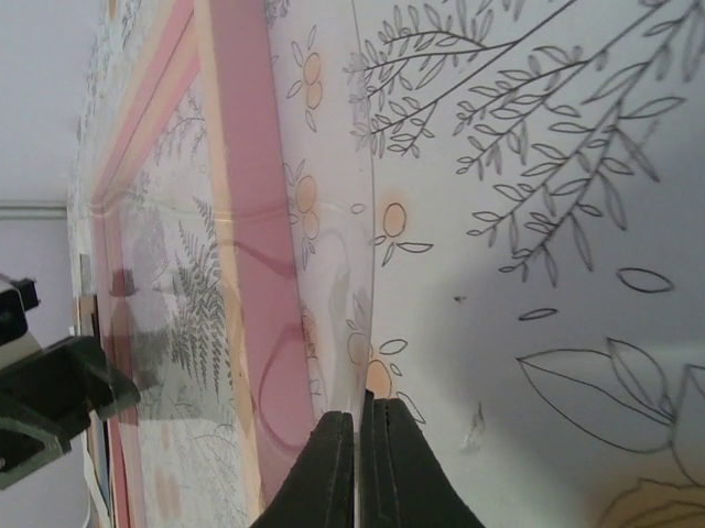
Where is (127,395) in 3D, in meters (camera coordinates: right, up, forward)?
(-0.157, -0.092, 0.326)

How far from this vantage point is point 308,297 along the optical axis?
0.148 m

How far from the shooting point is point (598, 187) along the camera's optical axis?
0.074 m

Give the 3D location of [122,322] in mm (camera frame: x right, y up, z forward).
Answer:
(-206, -53, 420)

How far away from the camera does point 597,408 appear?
0.247 feet

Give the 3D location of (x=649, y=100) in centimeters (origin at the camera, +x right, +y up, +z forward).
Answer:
(4.2, 2.3, 6.7)

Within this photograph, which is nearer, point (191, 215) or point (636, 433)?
point (636, 433)

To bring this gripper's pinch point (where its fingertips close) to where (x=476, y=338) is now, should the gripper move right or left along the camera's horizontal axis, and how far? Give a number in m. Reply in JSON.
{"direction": "right", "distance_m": 0.024}

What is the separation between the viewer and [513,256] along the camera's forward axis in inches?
3.42

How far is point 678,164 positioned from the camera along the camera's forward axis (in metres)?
0.065

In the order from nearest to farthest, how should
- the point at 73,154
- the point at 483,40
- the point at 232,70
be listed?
the point at 483,40
the point at 232,70
the point at 73,154

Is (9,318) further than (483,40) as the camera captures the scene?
Yes

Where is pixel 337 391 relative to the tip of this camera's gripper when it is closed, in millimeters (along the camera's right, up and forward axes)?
(-5, -2, 42)

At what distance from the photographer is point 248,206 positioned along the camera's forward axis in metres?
0.148

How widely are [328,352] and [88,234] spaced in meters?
0.584

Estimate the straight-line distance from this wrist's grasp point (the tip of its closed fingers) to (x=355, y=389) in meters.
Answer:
0.034

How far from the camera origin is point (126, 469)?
441 millimetres

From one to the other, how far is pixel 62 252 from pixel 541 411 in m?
1.021

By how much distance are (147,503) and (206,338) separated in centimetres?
23.9

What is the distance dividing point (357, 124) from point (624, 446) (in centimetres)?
9.2

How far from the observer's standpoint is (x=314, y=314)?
14.5 centimetres

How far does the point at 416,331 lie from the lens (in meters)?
0.109

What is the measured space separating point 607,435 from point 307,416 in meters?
0.094

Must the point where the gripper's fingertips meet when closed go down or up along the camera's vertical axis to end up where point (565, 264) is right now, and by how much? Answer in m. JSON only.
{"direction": "up", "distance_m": 0.035}

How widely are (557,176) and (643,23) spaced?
0.079 ft

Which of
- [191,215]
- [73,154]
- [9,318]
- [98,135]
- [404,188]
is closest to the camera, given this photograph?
[404,188]

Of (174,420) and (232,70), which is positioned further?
(174,420)
